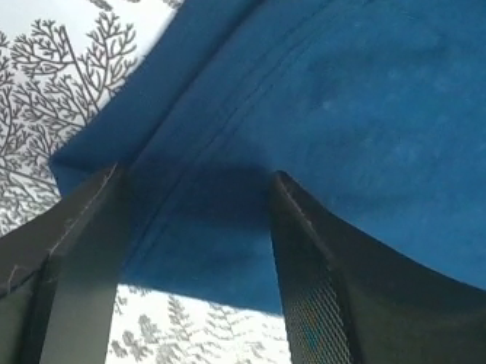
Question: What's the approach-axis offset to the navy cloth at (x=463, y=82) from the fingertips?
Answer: The navy cloth at (x=463, y=82) is 17 mm ahead.

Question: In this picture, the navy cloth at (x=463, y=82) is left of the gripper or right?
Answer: It's right for the navy cloth at (x=463, y=82).

